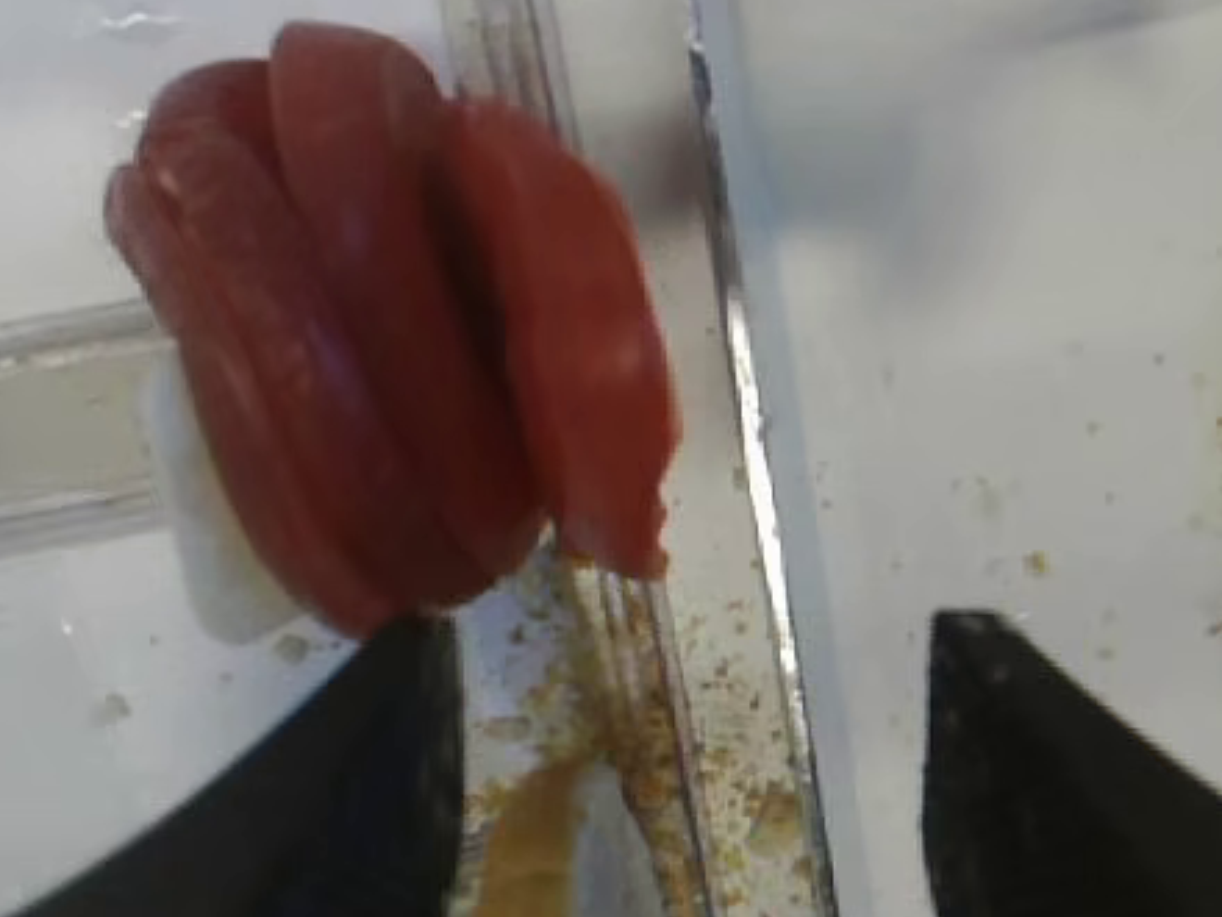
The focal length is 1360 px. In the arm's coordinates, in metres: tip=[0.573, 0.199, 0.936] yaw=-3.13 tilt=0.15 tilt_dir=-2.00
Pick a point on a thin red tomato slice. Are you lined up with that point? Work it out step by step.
Thin red tomato slice: at (545, 226)
Spot straight below the gripper: (669, 559)
Gap right in the picture ~ -0.014 m
Gap up in the picture ~ 0.039 m
Picture right, in the arm's axes = (cos(yaw), sin(yaw)) = (cos(-3.13), sin(-3.13)) = (-1.000, -0.012)
Picture up, in the arm's axes = (-sin(yaw), cos(yaw)) = (0.012, -1.000)
Move = gap right * picture right + gap up * picture up = -0.014 * (-1.000, -0.012) + 0.039 * (0.012, -1.000) = (0.014, -0.039) m
Goal = tip + move = (0.573, 0.199) + (0.014, -0.039) = (0.587, 0.160) m
Distance to move = sqrt(0.014**2 + (-0.039)**2) = 0.041 m
Lined up (within 0.02 m)? 0.041 >= 0.02, so no
